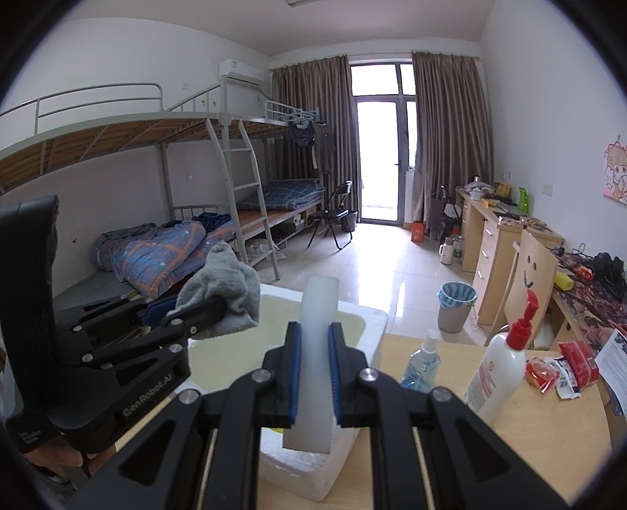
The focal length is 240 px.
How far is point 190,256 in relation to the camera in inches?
56.09

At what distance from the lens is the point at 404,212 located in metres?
3.367

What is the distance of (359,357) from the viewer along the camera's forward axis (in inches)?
3.55

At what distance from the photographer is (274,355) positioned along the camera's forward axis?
0.094 metres

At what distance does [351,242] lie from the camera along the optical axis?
297.5cm

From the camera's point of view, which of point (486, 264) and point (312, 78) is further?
point (312, 78)

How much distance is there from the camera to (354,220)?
10.676ft

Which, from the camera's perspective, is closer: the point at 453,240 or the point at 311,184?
the point at 453,240

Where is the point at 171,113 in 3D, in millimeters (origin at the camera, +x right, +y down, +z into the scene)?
(-903, -976, 1086)

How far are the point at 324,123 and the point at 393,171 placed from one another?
1227 mm

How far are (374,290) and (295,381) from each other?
1.949 m

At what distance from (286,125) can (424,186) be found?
76.90 inches

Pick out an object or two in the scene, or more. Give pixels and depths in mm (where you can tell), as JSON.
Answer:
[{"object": "white foam strip", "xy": [316, 353], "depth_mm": 113}, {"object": "spray bottle", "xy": [421, 365], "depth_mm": 257}, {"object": "pump bottle", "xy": [500, 372], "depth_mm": 181}, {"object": "table", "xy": [512, 440]}]

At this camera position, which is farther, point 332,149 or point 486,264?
point 332,149

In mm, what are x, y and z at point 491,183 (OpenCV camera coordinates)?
(2364, -1117, 2418)

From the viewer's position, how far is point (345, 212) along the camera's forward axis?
278.5 centimetres

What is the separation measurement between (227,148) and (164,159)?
3.233ft

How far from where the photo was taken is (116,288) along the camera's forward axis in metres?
1.152
